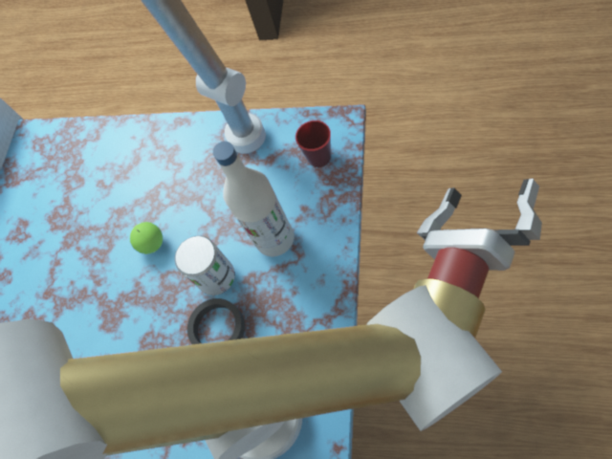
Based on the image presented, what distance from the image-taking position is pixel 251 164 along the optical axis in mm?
1070

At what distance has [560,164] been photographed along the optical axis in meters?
1.760

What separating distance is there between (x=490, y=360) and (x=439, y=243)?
141mm

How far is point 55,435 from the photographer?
37.0 cm

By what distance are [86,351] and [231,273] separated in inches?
11.88

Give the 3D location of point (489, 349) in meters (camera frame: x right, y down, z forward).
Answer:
(0.538, 0.352, 1.562)

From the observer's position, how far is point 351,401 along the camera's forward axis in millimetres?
487

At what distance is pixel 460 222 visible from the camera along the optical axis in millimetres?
1740

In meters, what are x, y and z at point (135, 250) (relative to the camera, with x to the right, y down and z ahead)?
(-0.320, 0.039, 0.998)

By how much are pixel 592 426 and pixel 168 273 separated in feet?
3.949

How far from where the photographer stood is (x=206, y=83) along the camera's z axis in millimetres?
911

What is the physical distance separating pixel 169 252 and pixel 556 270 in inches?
46.84

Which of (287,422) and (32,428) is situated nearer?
(32,428)

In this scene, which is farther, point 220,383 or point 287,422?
point 287,422

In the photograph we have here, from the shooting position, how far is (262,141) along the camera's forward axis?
1.078 m

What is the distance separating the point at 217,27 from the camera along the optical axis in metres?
2.306
